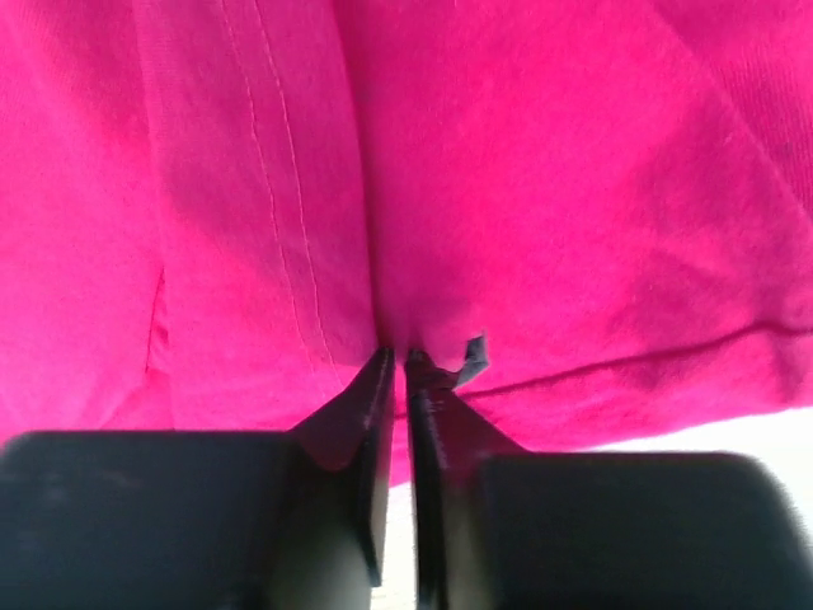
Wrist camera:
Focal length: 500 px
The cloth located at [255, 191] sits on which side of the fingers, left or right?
left
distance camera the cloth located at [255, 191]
approx. 114mm
